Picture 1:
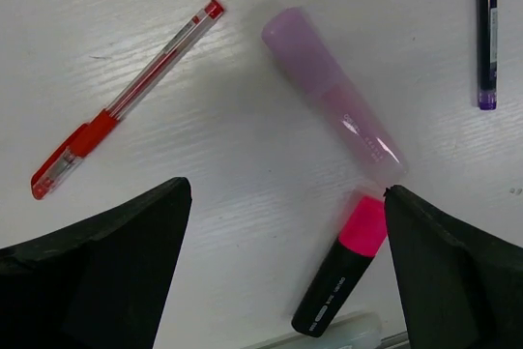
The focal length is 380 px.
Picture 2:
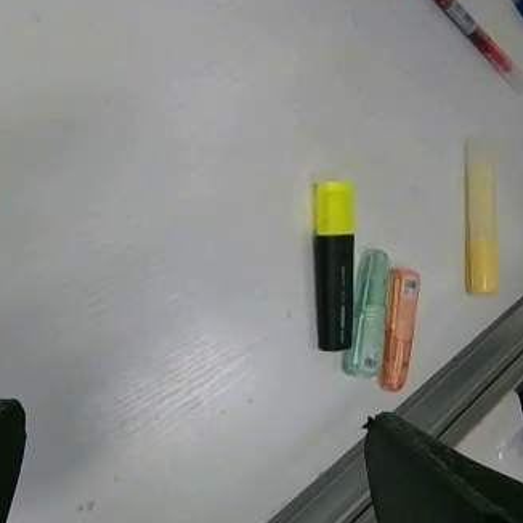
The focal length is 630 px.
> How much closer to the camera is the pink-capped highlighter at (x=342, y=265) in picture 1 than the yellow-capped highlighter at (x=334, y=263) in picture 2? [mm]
151 millimetres.
